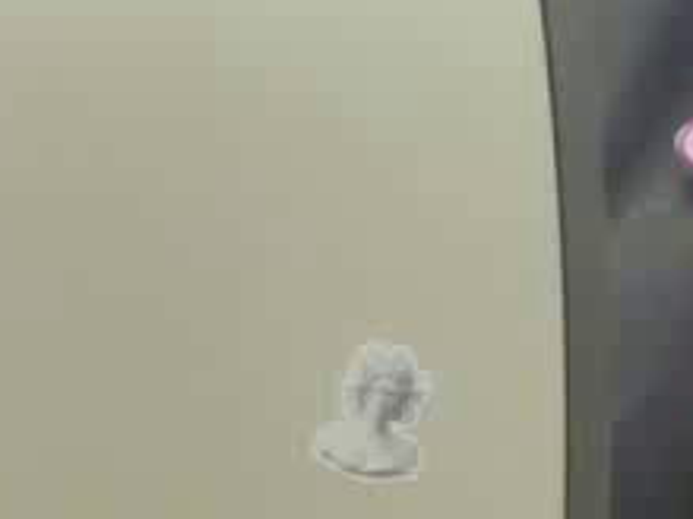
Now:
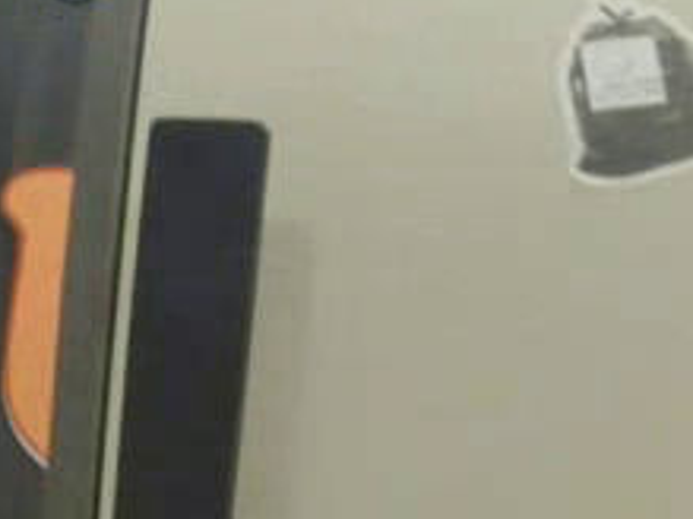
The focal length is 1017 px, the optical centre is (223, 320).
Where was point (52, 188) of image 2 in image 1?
out of view
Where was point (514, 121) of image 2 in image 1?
out of view
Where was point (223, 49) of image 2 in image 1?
out of view
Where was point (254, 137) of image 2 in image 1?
out of view
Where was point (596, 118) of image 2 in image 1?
out of view
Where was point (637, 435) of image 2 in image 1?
out of view
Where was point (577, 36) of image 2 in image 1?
out of view
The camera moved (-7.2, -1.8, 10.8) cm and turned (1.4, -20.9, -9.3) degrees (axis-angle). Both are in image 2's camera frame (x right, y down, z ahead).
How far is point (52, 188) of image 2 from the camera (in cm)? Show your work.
Match in image 1: out of view, so can't triangulate
Depth by eye: about 90.7 cm
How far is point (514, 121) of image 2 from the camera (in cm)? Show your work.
Match in image 1: out of view, so can't triangulate
Depth by eye: about 23.2 cm
